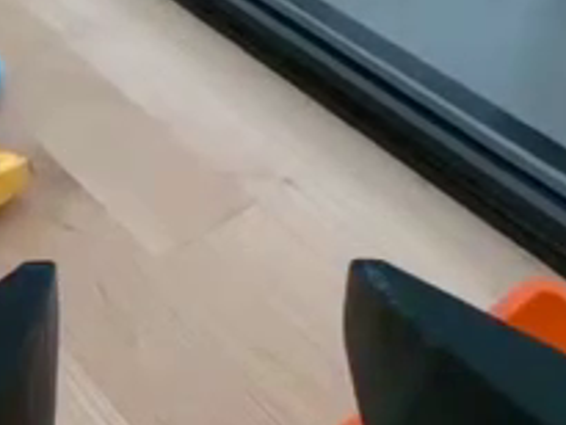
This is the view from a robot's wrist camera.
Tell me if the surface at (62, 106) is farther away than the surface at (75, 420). yep
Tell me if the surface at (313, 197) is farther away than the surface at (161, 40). nope
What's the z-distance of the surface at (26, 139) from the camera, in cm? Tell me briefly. It's roughly 34.5 cm from the lens.
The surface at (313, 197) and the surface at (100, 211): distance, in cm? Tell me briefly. I get 8.1 cm.
